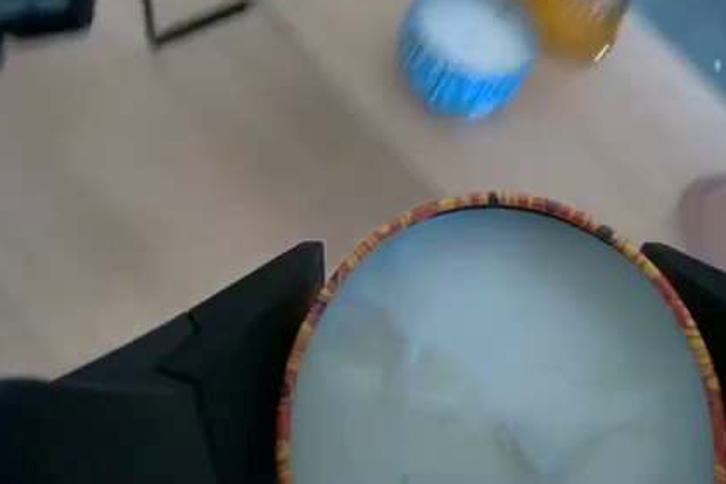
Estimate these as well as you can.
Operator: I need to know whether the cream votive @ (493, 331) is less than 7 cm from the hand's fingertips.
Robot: yes
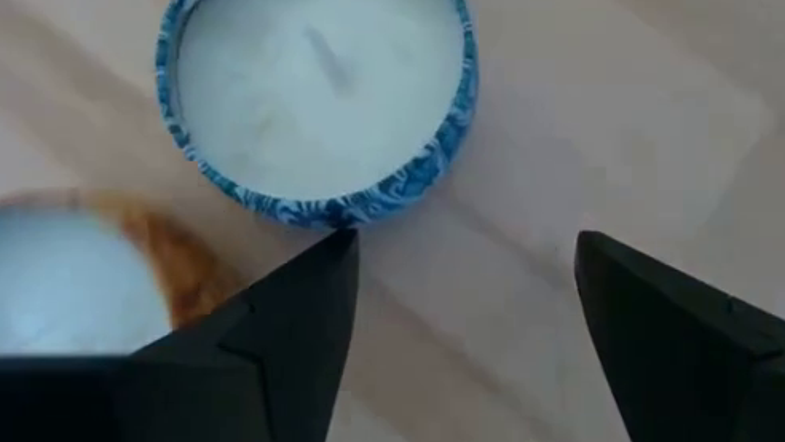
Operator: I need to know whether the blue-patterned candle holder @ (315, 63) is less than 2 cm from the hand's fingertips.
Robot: no
